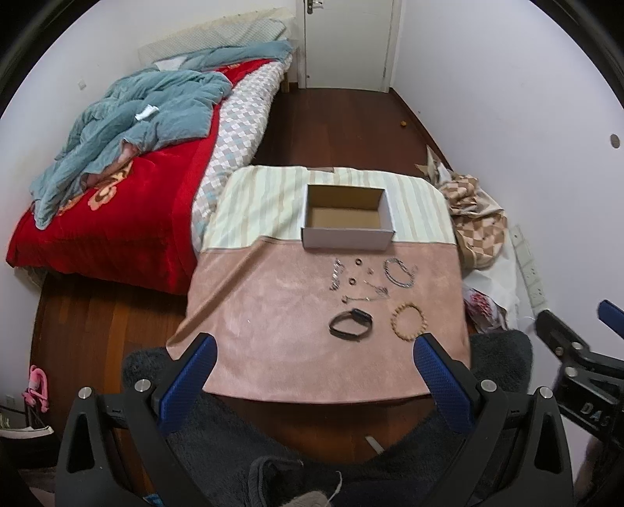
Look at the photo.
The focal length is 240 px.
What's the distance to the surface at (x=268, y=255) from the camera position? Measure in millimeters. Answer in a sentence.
The depth of the surface at (x=268, y=255) is 483mm.
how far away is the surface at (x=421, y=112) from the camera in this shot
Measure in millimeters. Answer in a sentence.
The distance between the lens and the surface at (x=421, y=112) is 1466mm.
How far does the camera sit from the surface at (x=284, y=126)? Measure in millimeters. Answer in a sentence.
The surface at (x=284, y=126) appears at a camera distance of 1520mm.
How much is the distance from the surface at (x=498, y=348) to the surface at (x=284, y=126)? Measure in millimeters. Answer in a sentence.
The surface at (x=284, y=126) lies at a distance from the surface at (x=498, y=348) of about 1750mm.
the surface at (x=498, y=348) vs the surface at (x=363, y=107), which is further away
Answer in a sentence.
Of the surface at (x=498, y=348) and the surface at (x=363, y=107), the more remote from the camera is the surface at (x=363, y=107).
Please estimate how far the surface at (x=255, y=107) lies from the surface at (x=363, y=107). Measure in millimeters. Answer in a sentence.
The distance from the surface at (x=255, y=107) to the surface at (x=363, y=107) is 1325mm.
